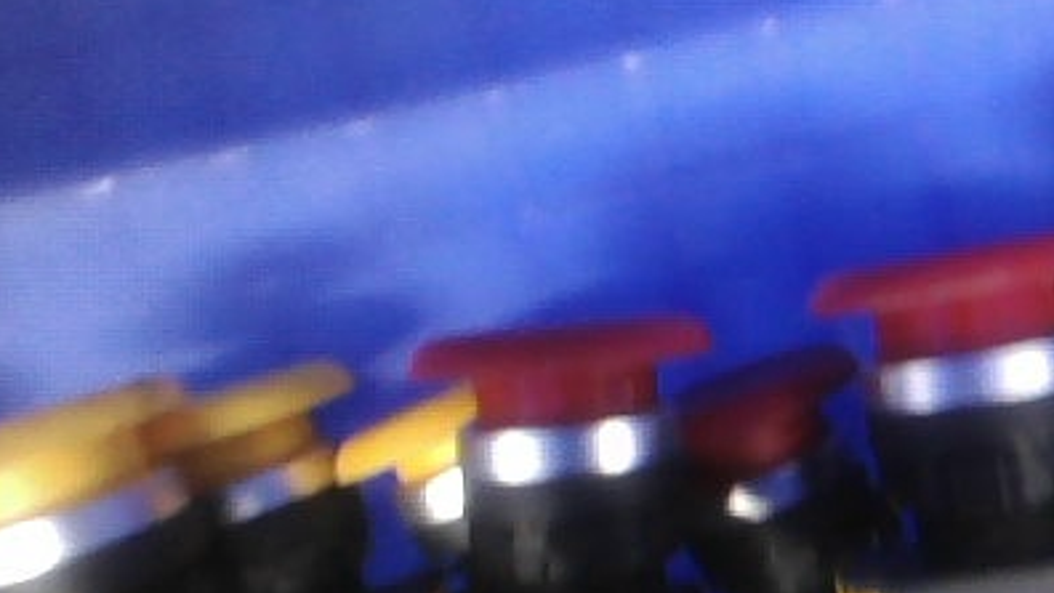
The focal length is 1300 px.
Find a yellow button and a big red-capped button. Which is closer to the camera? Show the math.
Yellow button: at (416, 442), depth ≈ 18.3 cm
Big red-capped button: at (986, 296), depth ≈ 15.3 cm
Depths: 15.3 < 18.3
Closer: big red-capped button
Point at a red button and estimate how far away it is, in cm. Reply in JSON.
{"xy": [754, 416], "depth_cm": 17.9}
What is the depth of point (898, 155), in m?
0.20
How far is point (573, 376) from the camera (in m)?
0.16
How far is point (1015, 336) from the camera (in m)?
0.15
